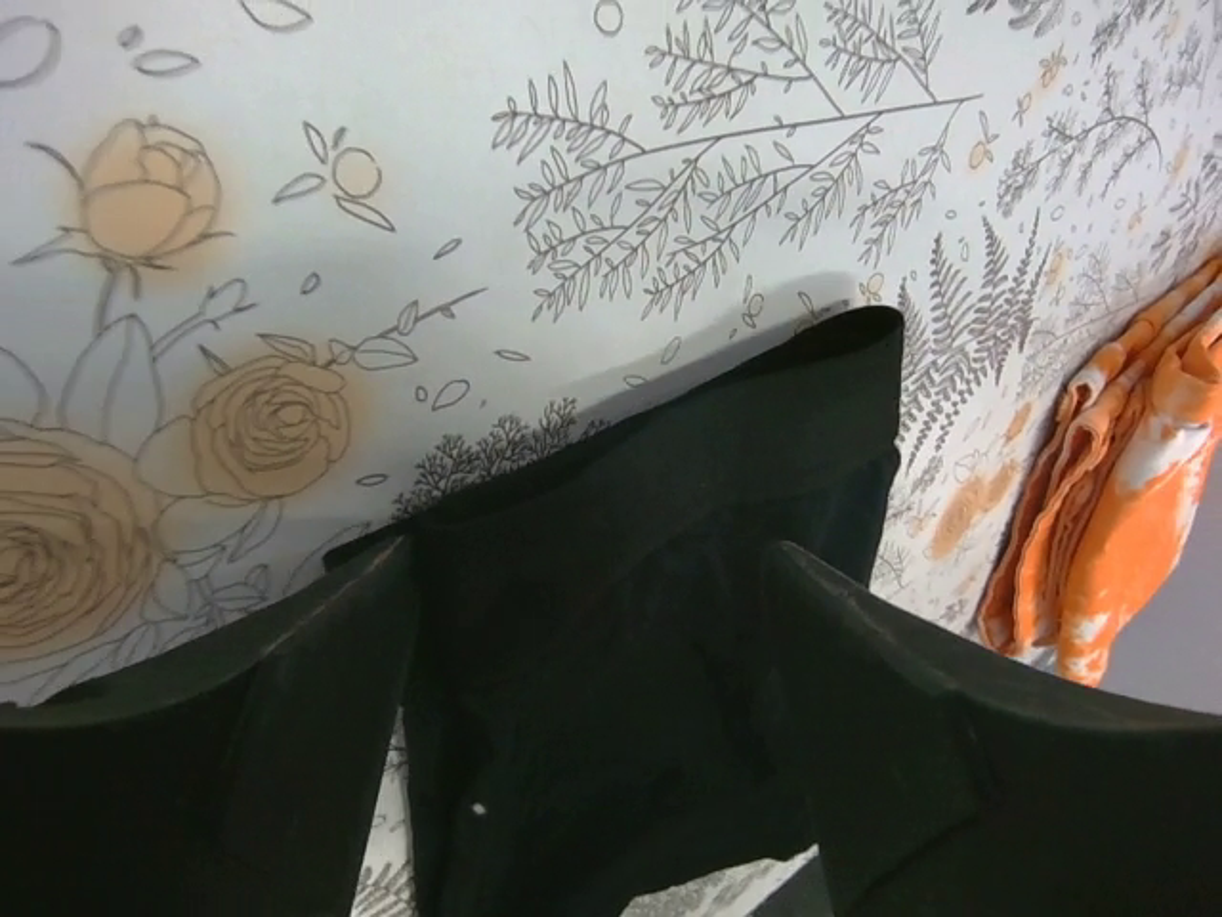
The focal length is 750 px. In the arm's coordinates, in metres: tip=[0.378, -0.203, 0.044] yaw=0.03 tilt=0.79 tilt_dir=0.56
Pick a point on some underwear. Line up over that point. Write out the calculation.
Underwear: pixel (650, 516)
Where the gripper would land: (546, 526)
Gap right in the picture ≈ 0.029 m
Gap up in the picture ≈ -0.009 m
Picture right, in the arm's axes = (cos(yaw), sin(yaw)) = (cos(0.03), sin(0.03)) = (1.000, 0.030)
Picture up, in the arm's axes = (-sin(yaw), cos(yaw)) = (-0.030, 1.000)
Move = gap right × picture right + gap up × picture up = 0.029 × (1.000, 0.030) + (-0.009) × (-0.030, 1.000) = (0.029, -0.008) m
New position = tip + move = (0.378, -0.203) + (0.029, -0.008) = (0.407, -0.211) m
Distance to move = √(0.029² + (-0.008)²) = 0.030 m
Lined up already (within 0.02 m)? 0.030 ≥ 0.02, so no
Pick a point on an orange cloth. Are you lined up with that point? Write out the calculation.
Orange cloth: pixel (1108, 497)
Where the gripper would land: (546, 526)
Gap right in the picture ≈ 0.342 m
Gap up in the picture ≈ -0.116 m, ignoring height (the point only appears above the landing spot because of the viewpoint)
Picture right, in the arm's axes = (cos(yaw), sin(yaw)) = (cos(0.03), sin(0.03)) = (1.000, 0.030)
Picture up, in the arm's axes = (-sin(yaw), cos(yaw)) = (-0.030, 1.000)
Move = gap right × picture right + gap up × picture up = 0.342 × (1.000, 0.030) + (-0.116) × (-0.030, 1.000) = (0.345, -0.106) m
New position = tip + move = (0.378, -0.203) + (0.345, -0.106) = (0.723, -0.309) m
Distance to move = √(0.345² + (-0.106)²) = 0.361 m
Lined up (within 0.02 m)? 0.361 ≥ 0.02, so no
